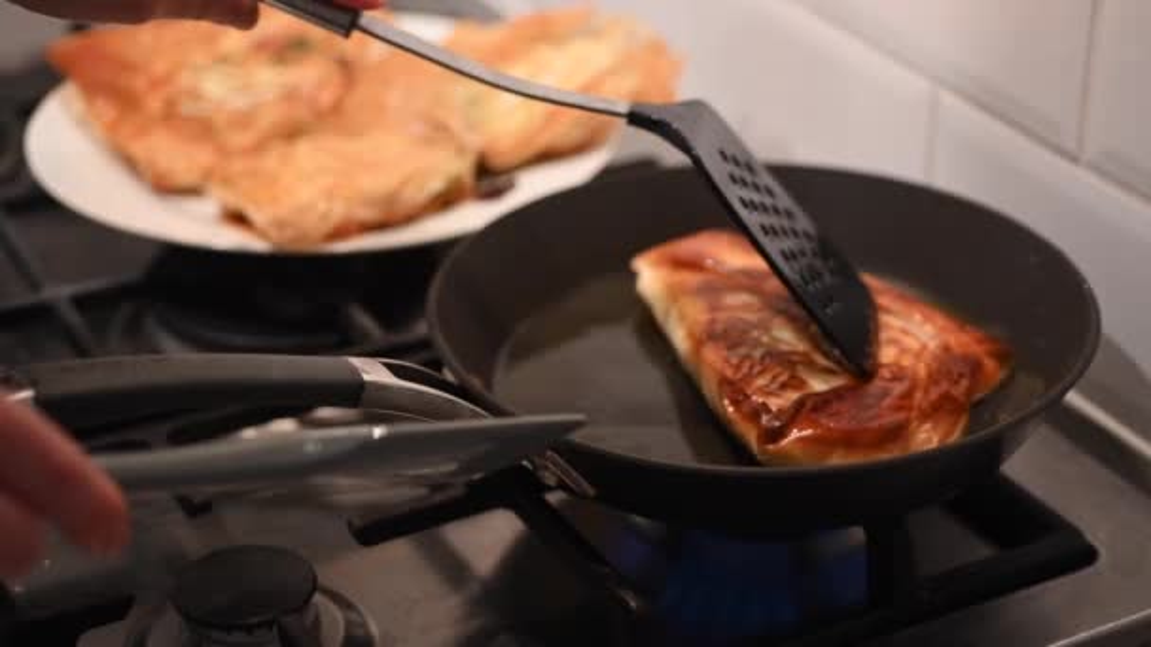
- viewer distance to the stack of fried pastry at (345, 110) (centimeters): 136.0
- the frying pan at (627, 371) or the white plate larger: frying pan
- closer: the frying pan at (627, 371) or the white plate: frying pan
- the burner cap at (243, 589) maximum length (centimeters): 5.5
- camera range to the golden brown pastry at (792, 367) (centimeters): 101.6
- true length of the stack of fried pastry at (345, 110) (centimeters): 31.5
